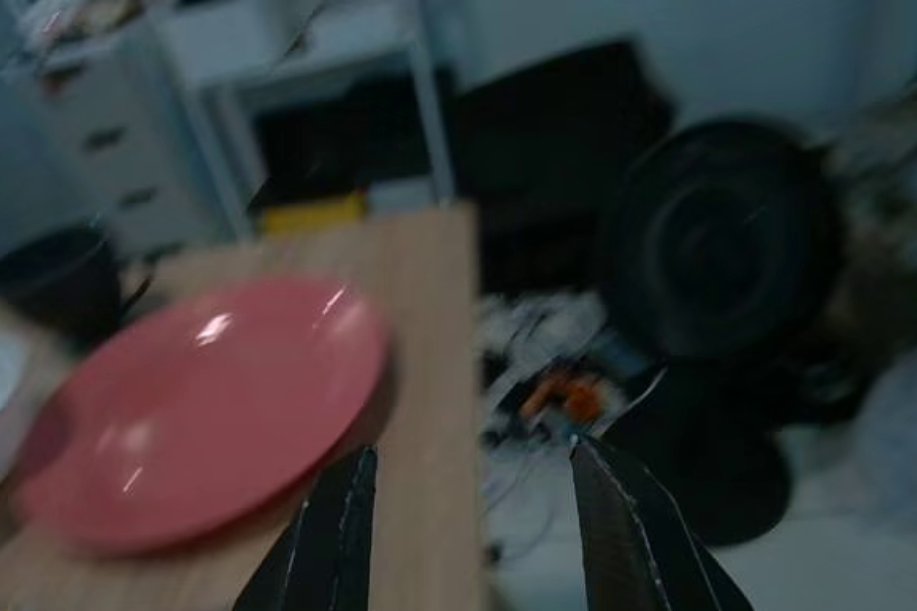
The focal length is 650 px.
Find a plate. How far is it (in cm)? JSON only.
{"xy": [186, 411], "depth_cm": 39.4}
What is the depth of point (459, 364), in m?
0.369
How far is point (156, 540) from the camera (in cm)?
30.2
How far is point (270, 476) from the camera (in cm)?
32.0
